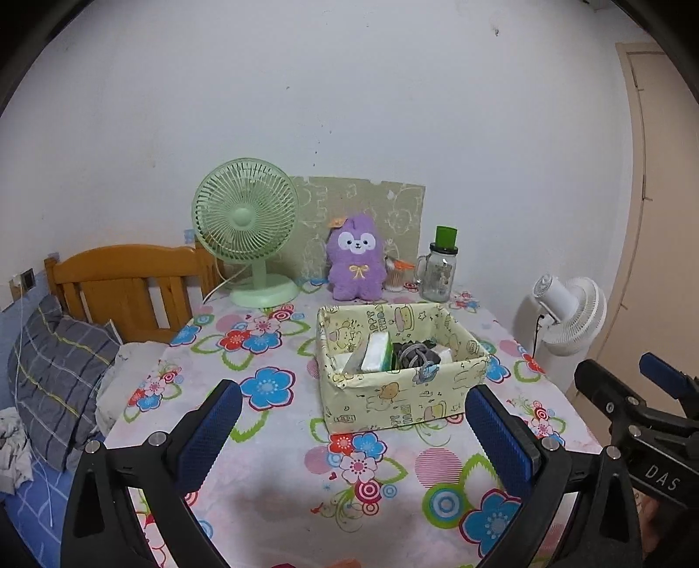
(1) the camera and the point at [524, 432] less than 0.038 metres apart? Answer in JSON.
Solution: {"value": false}
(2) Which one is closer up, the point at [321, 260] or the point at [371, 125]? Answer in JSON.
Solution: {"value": "point at [371, 125]"}
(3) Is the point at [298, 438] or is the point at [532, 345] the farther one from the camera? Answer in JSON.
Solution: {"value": "point at [532, 345]"}
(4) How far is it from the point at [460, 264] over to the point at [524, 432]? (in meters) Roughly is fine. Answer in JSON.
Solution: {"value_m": 0.78}
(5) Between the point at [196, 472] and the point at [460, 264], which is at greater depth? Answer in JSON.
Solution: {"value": "point at [460, 264]"}
